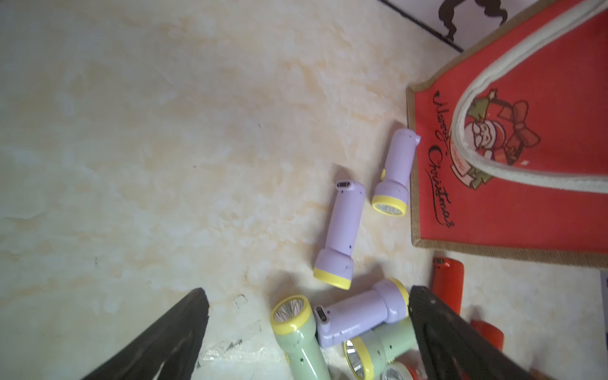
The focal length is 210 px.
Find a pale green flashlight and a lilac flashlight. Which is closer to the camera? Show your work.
Pale green flashlight: pixel (292, 321), depth ≈ 21.3 cm
Lilac flashlight: pixel (391, 194), depth ≈ 27.7 cm
Compare the depths: 21.3 < 27.7
Closer: pale green flashlight
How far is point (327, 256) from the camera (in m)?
0.244
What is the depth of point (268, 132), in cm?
27.0
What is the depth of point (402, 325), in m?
0.266
